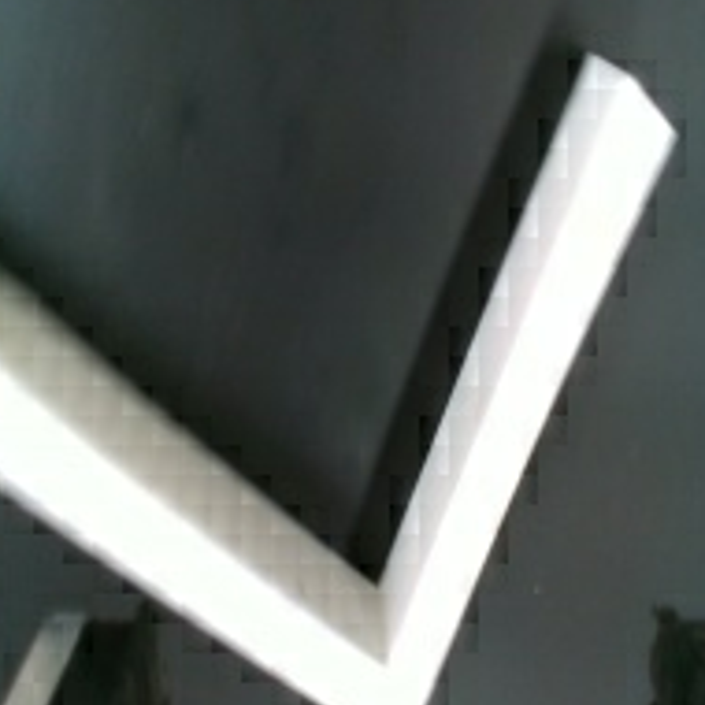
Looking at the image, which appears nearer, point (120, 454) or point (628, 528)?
point (120, 454)

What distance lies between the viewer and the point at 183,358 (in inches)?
9.27

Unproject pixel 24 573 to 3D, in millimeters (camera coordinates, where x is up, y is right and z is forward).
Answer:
(-52, -138, 252)

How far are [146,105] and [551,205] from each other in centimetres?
14.9

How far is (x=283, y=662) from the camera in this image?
233 millimetres

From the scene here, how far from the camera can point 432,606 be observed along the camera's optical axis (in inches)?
9.20

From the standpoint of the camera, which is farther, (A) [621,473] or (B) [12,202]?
(A) [621,473]

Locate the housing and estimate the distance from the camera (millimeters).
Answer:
(502, 350), 221 millimeters

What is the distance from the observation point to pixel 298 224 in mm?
226

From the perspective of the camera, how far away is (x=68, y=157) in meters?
0.215

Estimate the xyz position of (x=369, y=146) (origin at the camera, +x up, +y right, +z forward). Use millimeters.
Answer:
(44, 6, 221)

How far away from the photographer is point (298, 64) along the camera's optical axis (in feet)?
0.698

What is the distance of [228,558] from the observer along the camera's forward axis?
0.725ft

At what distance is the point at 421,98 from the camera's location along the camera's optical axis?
0.218 metres

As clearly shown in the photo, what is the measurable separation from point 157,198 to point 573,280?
0.153 m

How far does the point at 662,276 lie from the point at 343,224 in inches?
5.20

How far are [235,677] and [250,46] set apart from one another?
159mm

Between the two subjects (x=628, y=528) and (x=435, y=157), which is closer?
(x=435, y=157)
